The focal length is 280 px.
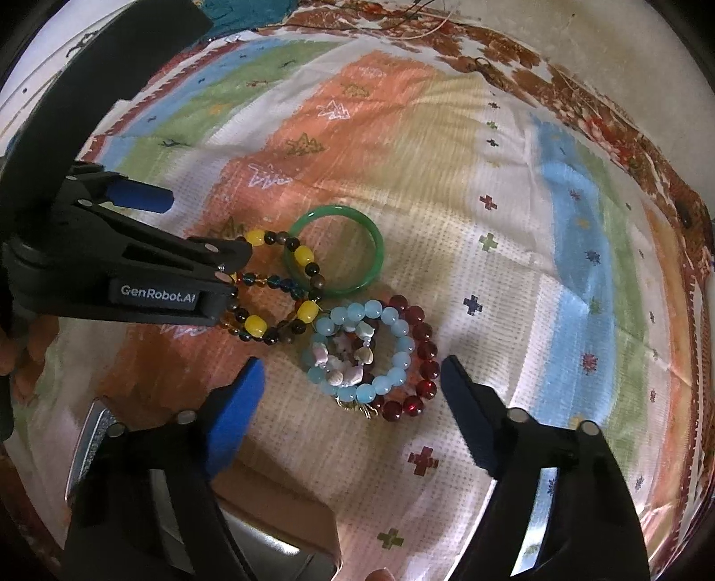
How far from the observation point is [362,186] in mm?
218

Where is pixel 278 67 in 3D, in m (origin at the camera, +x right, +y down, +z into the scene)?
(-0.124, -0.355, 0.310)

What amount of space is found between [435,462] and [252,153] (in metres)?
0.300

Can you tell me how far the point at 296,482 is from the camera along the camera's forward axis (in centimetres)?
13.9

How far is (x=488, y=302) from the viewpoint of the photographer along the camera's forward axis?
19.2cm

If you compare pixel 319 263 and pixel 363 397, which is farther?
pixel 319 263

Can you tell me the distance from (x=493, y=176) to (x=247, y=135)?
0.265 metres

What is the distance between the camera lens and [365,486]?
0.139 m

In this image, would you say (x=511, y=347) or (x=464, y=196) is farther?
(x=464, y=196)

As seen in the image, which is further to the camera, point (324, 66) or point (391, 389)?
point (324, 66)

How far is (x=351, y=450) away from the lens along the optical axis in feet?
0.491

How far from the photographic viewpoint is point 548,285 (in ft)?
0.641

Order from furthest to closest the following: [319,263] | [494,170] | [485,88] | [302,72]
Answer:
[485,88]
[302,72]
[494,170]
[319,263]

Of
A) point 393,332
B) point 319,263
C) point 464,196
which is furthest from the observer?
point 464,196

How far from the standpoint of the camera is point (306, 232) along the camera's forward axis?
204 mm

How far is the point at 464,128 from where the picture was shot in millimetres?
278

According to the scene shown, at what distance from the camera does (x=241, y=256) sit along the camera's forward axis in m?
0.139

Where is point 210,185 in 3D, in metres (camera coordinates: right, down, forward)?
(-0.129, -0.094, 0.203)

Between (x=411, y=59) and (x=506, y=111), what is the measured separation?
0.659ft

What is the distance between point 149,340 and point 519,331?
0.274m

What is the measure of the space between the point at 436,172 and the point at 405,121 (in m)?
0.093

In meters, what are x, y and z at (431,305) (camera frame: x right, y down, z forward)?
(0.052, 0.009, 0.189)

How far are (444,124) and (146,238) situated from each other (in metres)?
0.329
